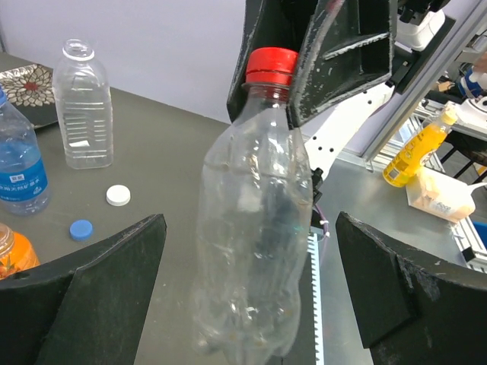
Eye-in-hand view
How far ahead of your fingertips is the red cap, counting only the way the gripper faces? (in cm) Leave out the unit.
4.9
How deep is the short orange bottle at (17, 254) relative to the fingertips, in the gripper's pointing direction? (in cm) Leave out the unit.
7.6
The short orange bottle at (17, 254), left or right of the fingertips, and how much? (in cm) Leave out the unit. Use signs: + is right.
-27.5
